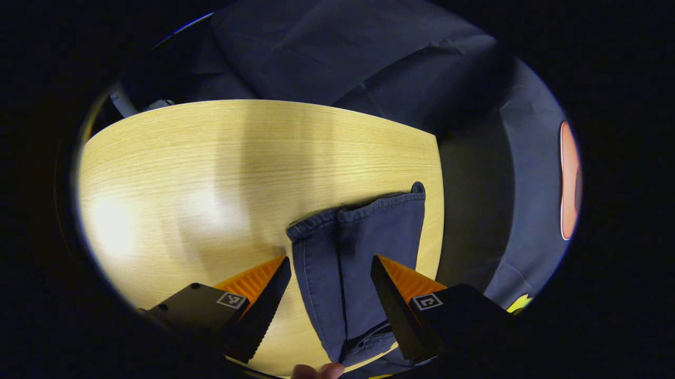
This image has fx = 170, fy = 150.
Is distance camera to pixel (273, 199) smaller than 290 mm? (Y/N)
Y
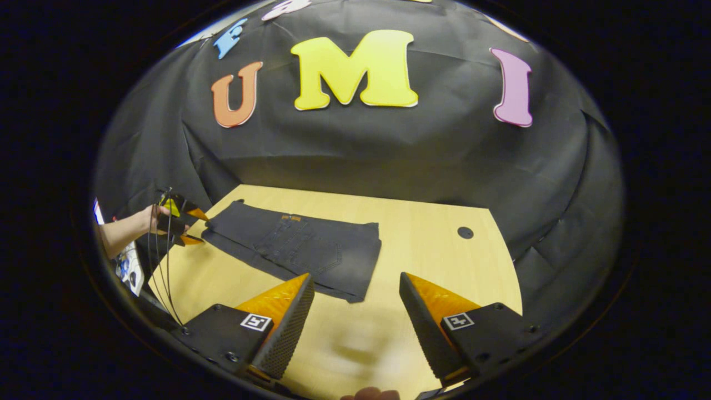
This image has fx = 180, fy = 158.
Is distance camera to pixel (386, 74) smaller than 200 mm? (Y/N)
N
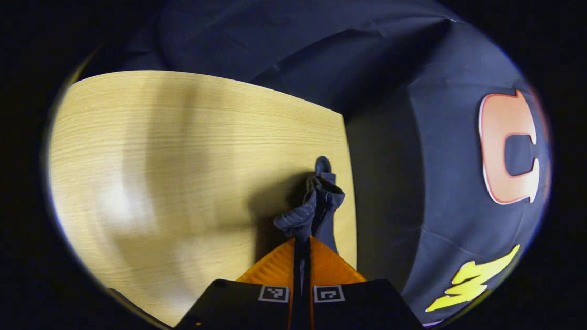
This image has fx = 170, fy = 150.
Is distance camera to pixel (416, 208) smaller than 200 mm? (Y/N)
N
